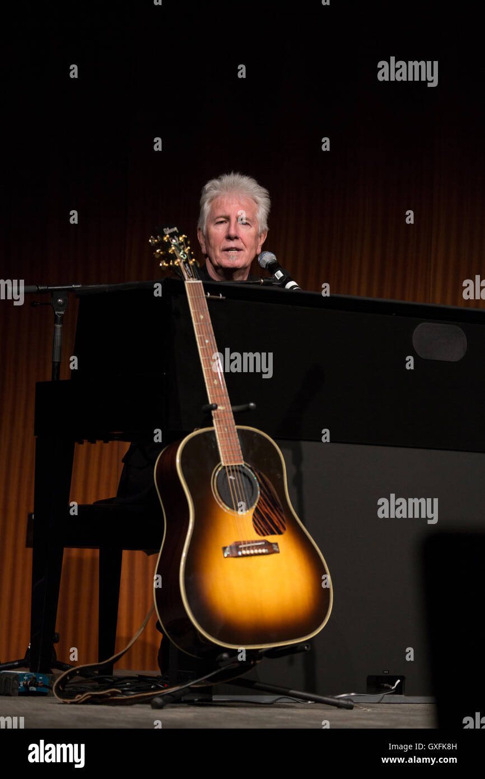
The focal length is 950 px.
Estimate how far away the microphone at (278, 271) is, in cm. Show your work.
Edges: (261, 252), (291, 290)
Real size across the view ≈ 14.4 cm
Size in pixels = √((291 - 261)² + (290 - 252)²) = 48 px
Depth = focal length · real size / size in pixels = 950 · 14.4 / 48 = 285.0 cm
